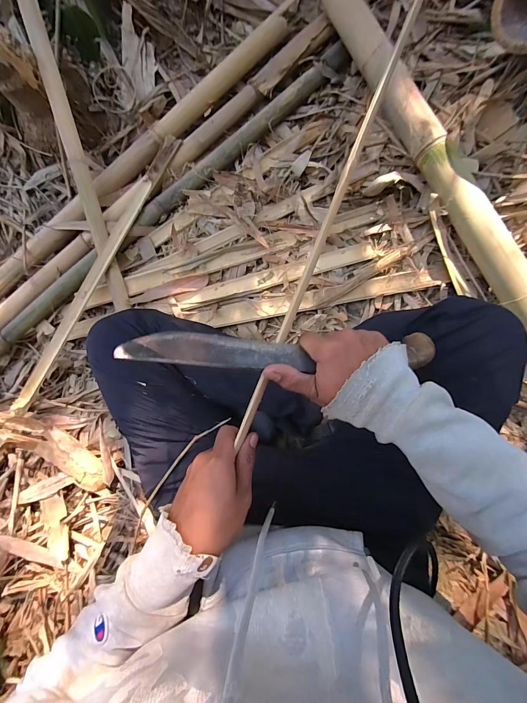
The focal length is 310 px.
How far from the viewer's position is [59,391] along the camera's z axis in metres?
0.706

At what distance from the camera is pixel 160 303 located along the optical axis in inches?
26.86

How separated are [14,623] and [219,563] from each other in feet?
1.658

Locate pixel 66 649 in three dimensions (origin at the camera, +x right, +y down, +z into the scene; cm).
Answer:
(-17.7, 26.9, 28.0)

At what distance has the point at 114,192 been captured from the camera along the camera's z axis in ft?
2.336

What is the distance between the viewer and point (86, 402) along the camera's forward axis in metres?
0.674

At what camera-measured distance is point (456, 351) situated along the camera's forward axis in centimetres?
39.5

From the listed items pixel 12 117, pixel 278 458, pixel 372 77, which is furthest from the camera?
pixel 12 117

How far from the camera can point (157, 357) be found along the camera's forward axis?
0.870 ft

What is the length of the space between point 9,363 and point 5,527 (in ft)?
1.227

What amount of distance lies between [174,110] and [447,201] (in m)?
0.614

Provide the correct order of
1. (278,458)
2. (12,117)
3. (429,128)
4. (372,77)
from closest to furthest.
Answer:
(278,458), (429,128), (372,77), (12,117)

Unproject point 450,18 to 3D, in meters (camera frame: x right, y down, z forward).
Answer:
(0.413, -0.738, 0.688)

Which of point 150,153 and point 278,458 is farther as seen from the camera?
point 150,153

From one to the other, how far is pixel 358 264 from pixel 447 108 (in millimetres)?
376

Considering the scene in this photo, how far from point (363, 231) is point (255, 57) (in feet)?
1.537

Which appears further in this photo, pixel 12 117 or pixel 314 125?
pixel 12 117

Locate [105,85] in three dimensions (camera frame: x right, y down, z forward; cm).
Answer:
(-36.0, -60.7, 71.0)

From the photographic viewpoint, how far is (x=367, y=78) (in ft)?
2.173

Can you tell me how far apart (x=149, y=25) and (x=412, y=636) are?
1076 millimetres

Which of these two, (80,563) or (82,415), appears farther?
(82,415)

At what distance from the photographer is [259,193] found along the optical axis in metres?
0.661

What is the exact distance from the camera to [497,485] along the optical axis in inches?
10.28
